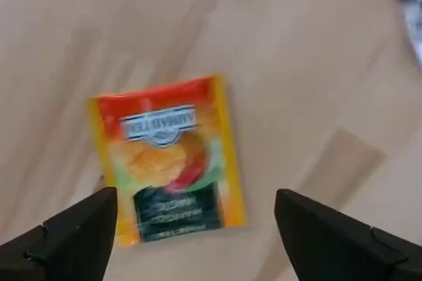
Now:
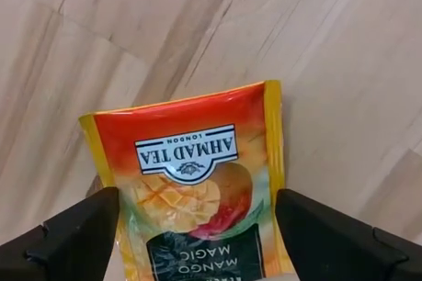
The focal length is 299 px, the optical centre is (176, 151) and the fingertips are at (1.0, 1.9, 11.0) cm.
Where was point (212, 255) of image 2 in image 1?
[182, 205]
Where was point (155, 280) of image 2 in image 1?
[139, 228]
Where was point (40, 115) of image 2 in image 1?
[77, 103]
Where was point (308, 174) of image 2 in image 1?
[254, 142]
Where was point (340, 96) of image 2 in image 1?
[282, 87]
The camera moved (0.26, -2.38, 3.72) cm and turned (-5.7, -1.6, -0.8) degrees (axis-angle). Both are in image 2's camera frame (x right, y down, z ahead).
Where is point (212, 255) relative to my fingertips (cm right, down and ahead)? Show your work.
In image 1: (182, 205)
Lens distortion: small
With the camera's turn undone = (182, 205) rotated by (5.7, 1.6, 0.8) degrees = (190, 175)
Shift in y = 175 - 255 = -80 px
Pixels from centre = 175 - 151 = 24 px
Depth = (focal length * move down - pixels from centre * move ahead) / shift = (299 * (-2.38) - 24 * 3.72) / (-80) = (-711.62 - 89.28) / (-80) = -800.9 / (-80) = 10.0 cm
Right of the camera = (x - centre x) * depth / focal length = (212 - 176) * 10.0 / 299 = 1.2 cm
Down from the camera = (y - centre y) * depth / focal length = (255 - 151) * 10.0 / 299 = 3.5 cm
Offset = (right, down, depth) - fingertips = (1.2, 3.5, 10.0) - (1.0, 1.9, 11.0) = (0.2, 1.6, -1.0) cm
Is that point where the fingertips would close? maybe
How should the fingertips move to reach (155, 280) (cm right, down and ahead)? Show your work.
In image 1: (139, 228)
Lens distortion: small
With the camera's turn undone = (139, 228) rotated by (5.7, 1.6, 0.8) degrees = (147, 196)
Shift in y = 196 - 280 = -84 px
Pixels from centre = 196 - 151 = 45 px
Depth = (focal length * move down - pixels from centre * move ahead) / shift = (299 * (-2.38) - 45 * 3.72) / (-84) = (-711.62 - 167.4) / (-84) = -879.02 / (-84) = 10.5 cm
Right of the camera = (x - centre x) * depth / focal length = (155 - 176) * 10.5 / 299 = -0.7 cm
Down from the camera = (y - centre y) * depth / focal length = (280 - 151) * 10.5 / 299 = 4.5 cm
Offset = (right, down, depth) - fingertips = (-0.7, 4.5, 10.5) - (1.0, 1.9, 11.0) = (-1.7, 2.6, -0.5) cm
Is that point where the fingertips would close? no
